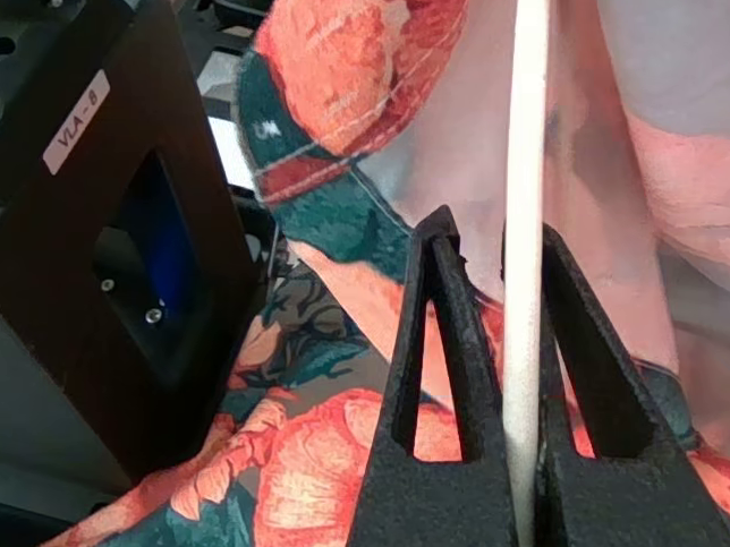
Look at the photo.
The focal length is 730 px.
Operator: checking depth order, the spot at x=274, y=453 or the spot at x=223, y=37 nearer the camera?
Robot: the spot at x=274, y=453
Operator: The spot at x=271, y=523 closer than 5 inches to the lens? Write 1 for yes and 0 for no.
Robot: 0
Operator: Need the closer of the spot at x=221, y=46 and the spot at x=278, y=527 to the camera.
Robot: the spot at x=278, y=527
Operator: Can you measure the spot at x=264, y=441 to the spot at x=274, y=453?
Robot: 0.3 inches
